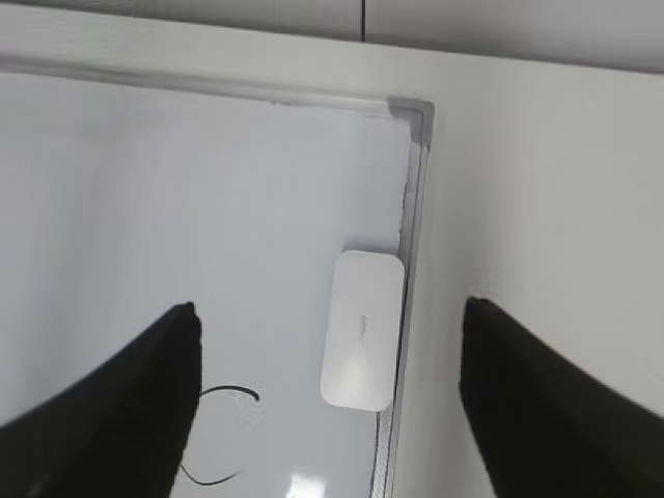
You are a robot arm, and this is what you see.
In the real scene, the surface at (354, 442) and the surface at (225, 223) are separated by 22.2 cm, point to point.
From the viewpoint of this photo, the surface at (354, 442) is 41.9 cm away.
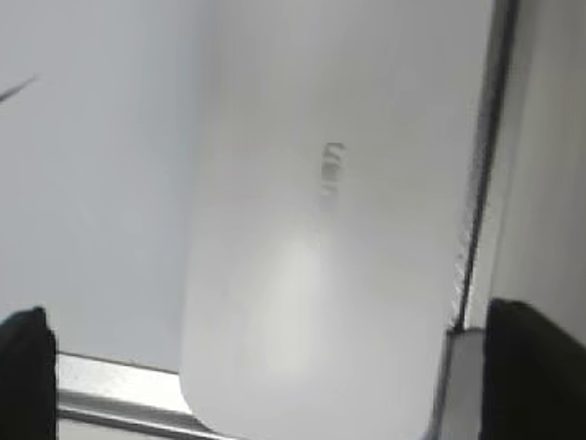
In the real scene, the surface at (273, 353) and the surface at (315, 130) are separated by 5.5 cm, point to point.
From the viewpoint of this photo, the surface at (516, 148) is 21.5 cm away.
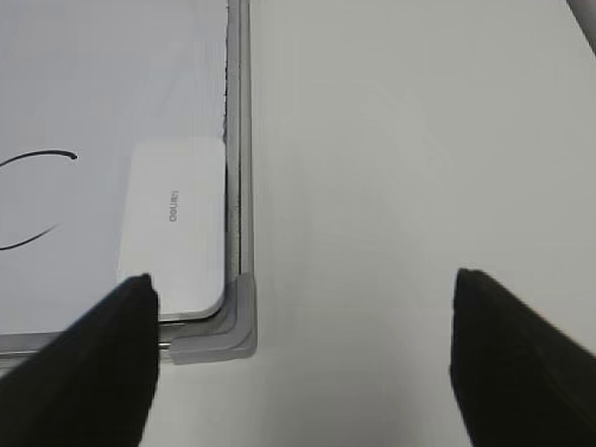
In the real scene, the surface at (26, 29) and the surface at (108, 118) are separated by 13.9 cm, point to point.
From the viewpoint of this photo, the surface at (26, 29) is 50.2 cm away.
